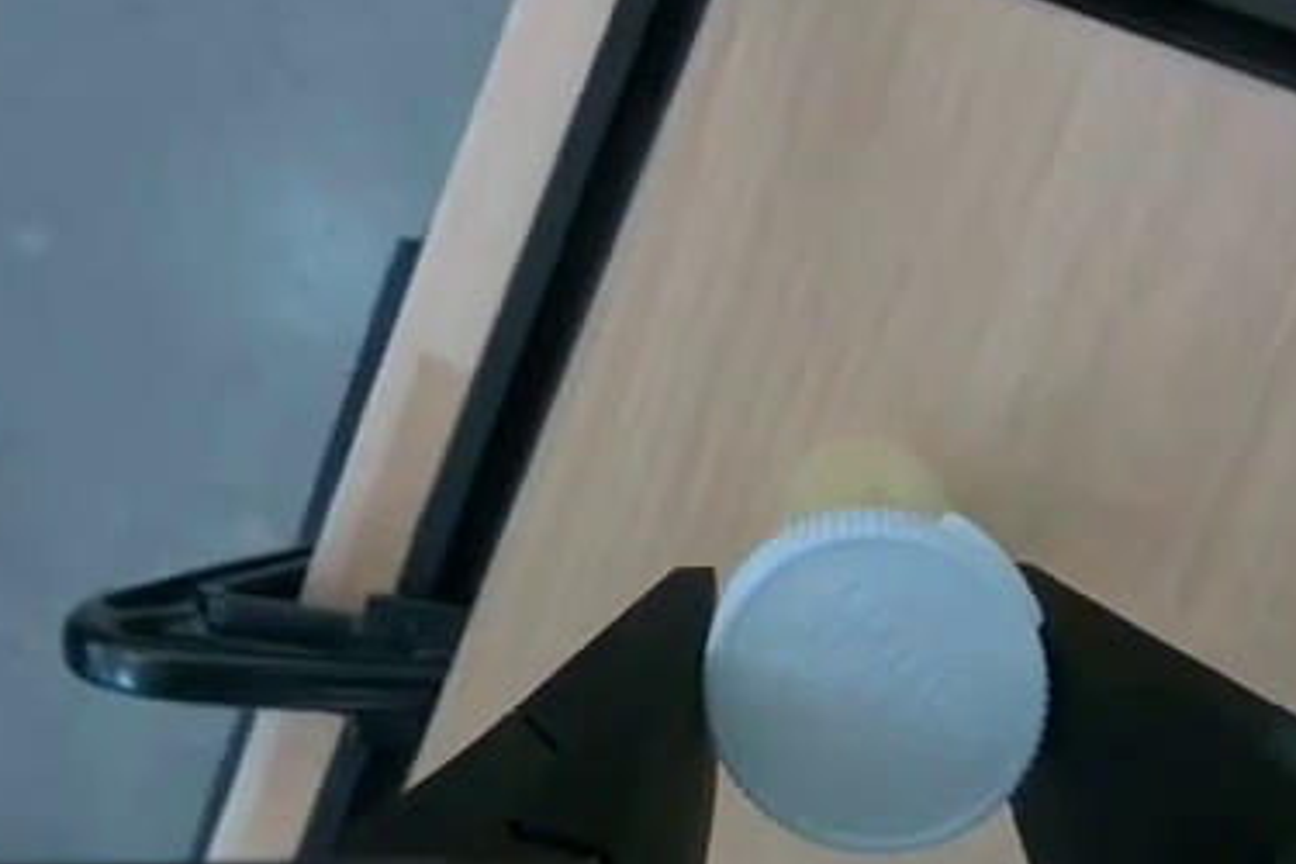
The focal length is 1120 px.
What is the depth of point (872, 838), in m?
0.087
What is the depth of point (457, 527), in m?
0.188
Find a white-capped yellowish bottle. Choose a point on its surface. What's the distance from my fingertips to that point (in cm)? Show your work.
Where the fingertips would meet: at (879, 625), depth ≈ 10.9 cm
White-capped yellowish bottle: at (872, 672), depth ≈ 8.6 cm
Forward = object depth - fingertip depth = 8.6 - 10.9 = -2.3 cm
Right of the fingertips ≈ -0.3 cm
Down from the fingertips ≈ 0.0 cm
Total distance = sqrt(forward^2 + right^2 + down^2) = sqrt((-2.3)^2 + (-0.3)^2 + 0.0^2) = 2.3 cm
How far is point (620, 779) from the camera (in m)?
0.066
